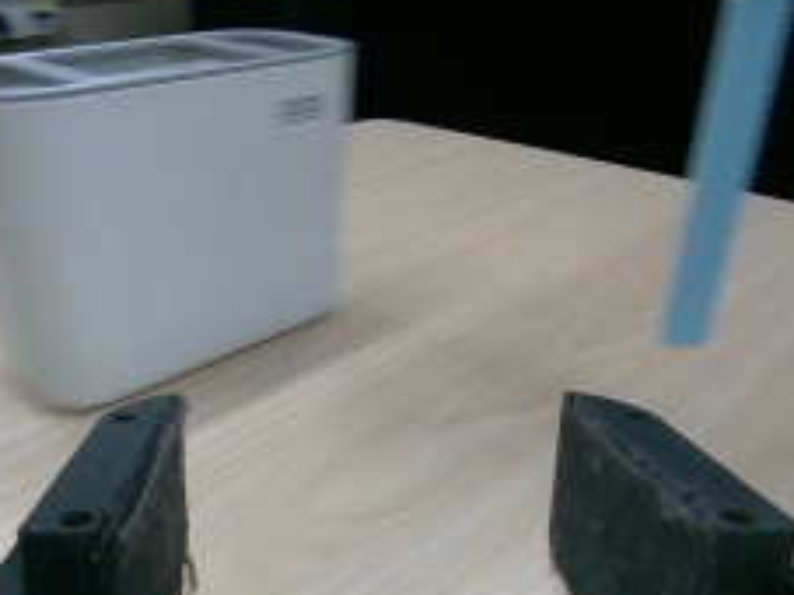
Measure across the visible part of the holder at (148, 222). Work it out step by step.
Real span: about 13.6 cm
Opposite edges: (131, 39), (170, 376)
Span in the image = sqrt((170 - 131)^2 + (376 - 39)^2) = 339 px
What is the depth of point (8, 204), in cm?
23.6
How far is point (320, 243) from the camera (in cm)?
31.7
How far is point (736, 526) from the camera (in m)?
0.068
